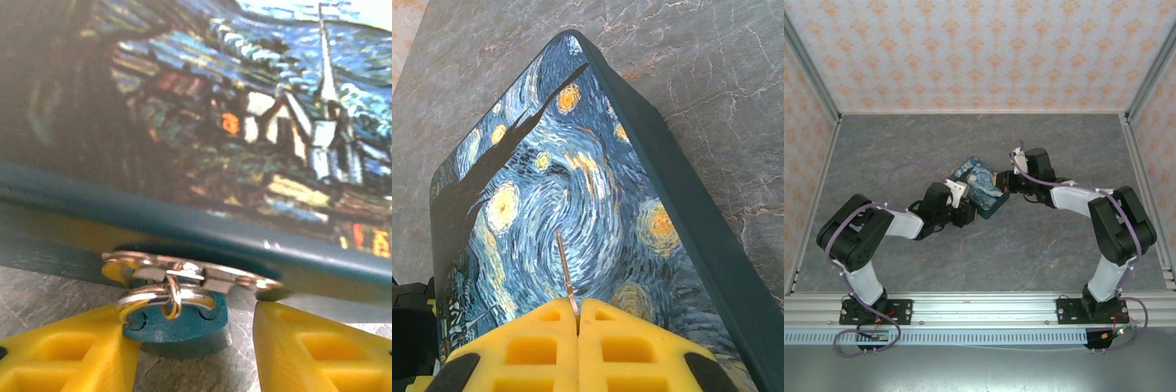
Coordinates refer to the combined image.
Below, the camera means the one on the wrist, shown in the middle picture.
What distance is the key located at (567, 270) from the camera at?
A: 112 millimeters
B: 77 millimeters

A: 112 millimeters

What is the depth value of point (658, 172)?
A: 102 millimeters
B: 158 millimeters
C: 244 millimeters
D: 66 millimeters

A: 102 millimeters

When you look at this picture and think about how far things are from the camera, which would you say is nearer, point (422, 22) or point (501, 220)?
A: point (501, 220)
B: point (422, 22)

A: point (501, 220)

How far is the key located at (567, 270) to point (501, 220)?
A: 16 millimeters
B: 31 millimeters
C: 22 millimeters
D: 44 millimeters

D: 44 millimeters

